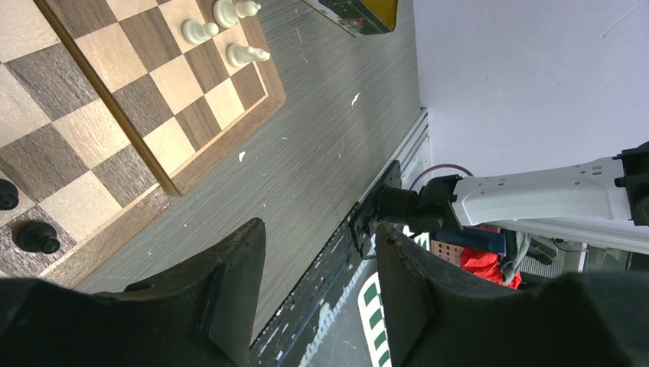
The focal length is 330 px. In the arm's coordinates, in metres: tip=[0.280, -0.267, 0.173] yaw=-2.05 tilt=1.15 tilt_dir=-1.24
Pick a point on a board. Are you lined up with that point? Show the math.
Board: pixel (190, 103)
Spot straight below the gripper: (155, 195)
Error right in the image ≈ 0.028 m
Error up in the image ≈ 0.063 m
Image right, in the arm's axes = (cos(yaw), sin(yaw)) = (cos(-2.05), sin(-2.05)) = (-0.461, -0.887)
Image up, in the arm's axes = (-sin(yaw), cos(yaw)) = (0.887, -0.461)
Move = error right * image right + error up * image up = 0.028 * (-0.461, -0.887) + 0.063 * (0.887, -0.461) = (0.043, -0.054) m
New position = tip + move = (0.280, -0.267) + (0.043, -0.054) = (0.323, -0.321) m
Distance to move = sqrt(0.043^2 + (-0.054)^2) = 0.069 m
Lined up (within 0.02 m)? 0.069 >= 0.02, so no
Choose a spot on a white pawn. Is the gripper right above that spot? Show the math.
White pawn: pixel (197, 32)
Spot straight below the gripper: (155, 195)
Error right in the image ≈ 0.029 m
Error up in the image ≈ 0.110 m
Image right, in the arm's axes = (cos(yaw), sin(yaw)) = (cos(-2.05), sin(-2.05)) = (-0.461, -0.887)
Image up, in the arm's axes = (-sin(yaw), cos(yaw)) = (0.887, -0.461)
Move = error right * image right + error up * image up = 0.029 * (-0.461, -0.887) + 0.110 * (0.887, -0.461) = (0.084, -0.076) m
New position = tip + move = (0.280, -0.267) + (0.084, -0.076) = (0.364, -0.343) m
Distance to move = sqrt(0.084^2 + (-0.076)^2) = 0.113 m
Lined up (within 0.02 m)? 0.113 >= 0.02, so no
